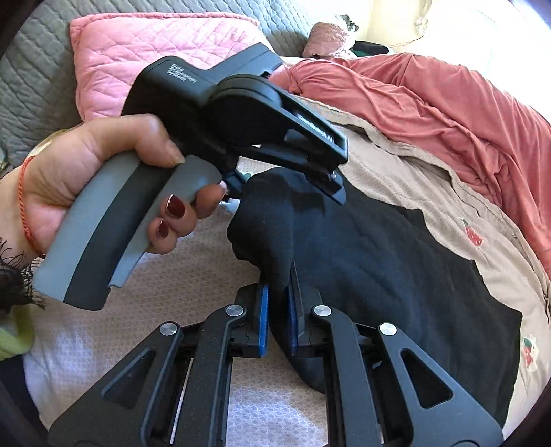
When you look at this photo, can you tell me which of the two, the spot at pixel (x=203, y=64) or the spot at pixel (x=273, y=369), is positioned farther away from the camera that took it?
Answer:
The spot at pixel (x=203, y=64)
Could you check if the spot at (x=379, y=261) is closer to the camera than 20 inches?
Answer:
Yes
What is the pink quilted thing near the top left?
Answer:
A pillow or cushion.
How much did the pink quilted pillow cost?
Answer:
Can't tell from the photo.
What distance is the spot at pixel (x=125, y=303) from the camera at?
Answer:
Around 5.0 inches
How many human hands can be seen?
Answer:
There is one hand in view.
